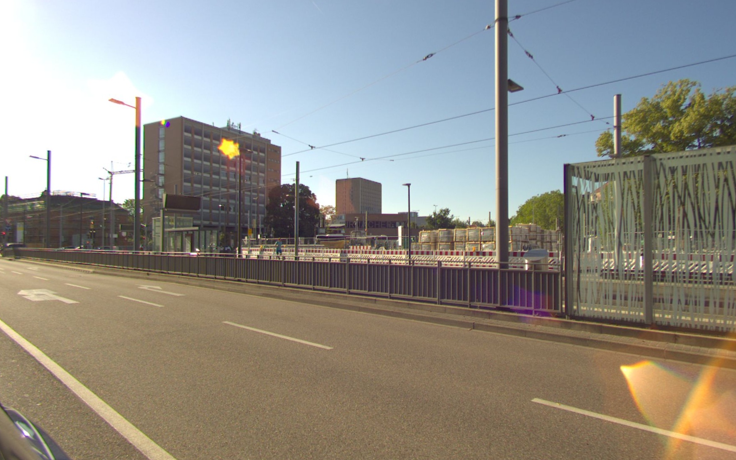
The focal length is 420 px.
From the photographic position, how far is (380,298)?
1025cm

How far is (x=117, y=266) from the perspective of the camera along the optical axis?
2296 cm

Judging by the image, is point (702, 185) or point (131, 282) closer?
point (702, 185)

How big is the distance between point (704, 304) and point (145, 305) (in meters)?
11.3

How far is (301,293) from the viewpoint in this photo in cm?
1207

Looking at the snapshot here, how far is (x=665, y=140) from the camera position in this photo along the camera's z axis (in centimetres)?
4921

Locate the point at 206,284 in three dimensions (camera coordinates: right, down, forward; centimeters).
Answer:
(-584, 194, 1533)

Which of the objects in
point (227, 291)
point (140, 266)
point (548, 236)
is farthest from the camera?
point (548, 236)

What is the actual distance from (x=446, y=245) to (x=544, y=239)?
6.33 meters

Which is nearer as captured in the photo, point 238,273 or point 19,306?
point 19,306

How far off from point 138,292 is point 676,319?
560 inches

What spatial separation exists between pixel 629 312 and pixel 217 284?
12.8 metres

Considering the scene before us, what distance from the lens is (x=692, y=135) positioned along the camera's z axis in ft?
151

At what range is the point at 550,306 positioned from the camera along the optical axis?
7.49m

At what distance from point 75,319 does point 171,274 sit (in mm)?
11429

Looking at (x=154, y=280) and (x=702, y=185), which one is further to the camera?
(x=154, y=280)

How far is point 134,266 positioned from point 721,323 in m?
22.8

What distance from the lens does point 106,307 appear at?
9967mm

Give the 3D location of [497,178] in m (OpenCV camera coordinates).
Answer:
(2.59, -1.00, 8.33)

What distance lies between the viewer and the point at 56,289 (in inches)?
565

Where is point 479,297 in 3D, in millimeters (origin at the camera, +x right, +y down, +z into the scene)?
(2261, 1326, 8455)

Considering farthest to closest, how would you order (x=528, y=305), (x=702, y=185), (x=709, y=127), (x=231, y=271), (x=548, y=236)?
(x=709, y=127) > (x=548, y=236) > (x=231, y=271) > (x=528, y=305) > (x=702, y=185)

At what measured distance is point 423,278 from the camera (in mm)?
9381
